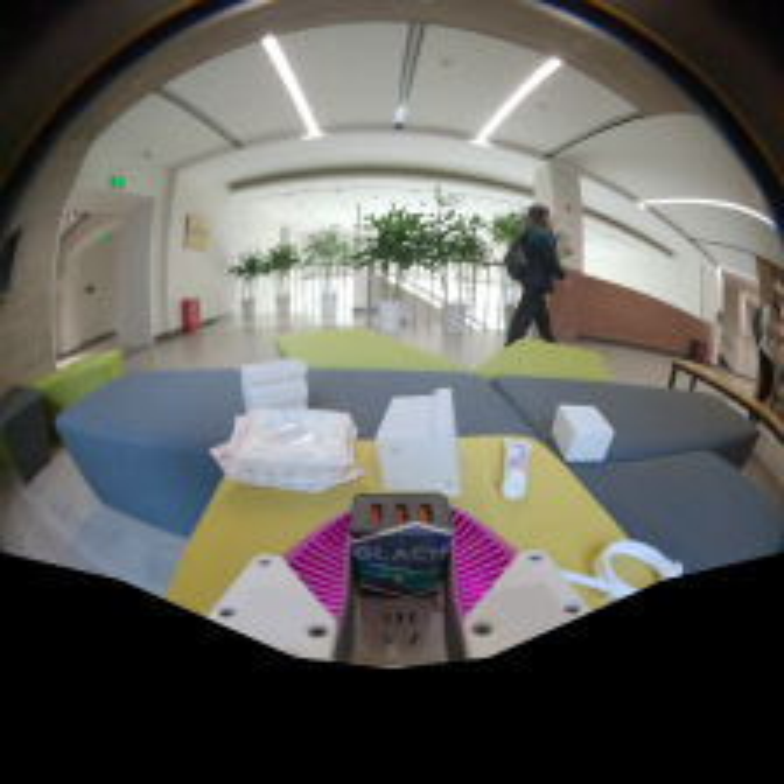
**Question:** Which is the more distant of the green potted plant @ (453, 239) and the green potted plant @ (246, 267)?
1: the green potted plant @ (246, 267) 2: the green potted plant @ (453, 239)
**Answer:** 1

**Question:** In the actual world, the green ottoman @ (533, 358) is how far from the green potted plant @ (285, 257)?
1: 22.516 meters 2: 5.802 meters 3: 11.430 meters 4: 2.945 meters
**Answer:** 2

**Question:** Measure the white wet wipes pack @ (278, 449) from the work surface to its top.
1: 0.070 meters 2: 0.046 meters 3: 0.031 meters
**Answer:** 2

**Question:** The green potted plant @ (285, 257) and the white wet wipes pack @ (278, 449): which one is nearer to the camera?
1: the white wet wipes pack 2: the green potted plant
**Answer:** 1

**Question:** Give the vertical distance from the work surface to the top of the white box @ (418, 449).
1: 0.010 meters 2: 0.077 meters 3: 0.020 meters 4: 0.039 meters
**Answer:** 2

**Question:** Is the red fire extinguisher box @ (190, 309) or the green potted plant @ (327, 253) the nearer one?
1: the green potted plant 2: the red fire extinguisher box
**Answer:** 2

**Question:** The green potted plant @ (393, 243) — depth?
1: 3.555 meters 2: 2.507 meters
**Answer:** 1

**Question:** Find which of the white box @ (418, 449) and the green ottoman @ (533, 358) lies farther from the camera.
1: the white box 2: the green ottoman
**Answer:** 2

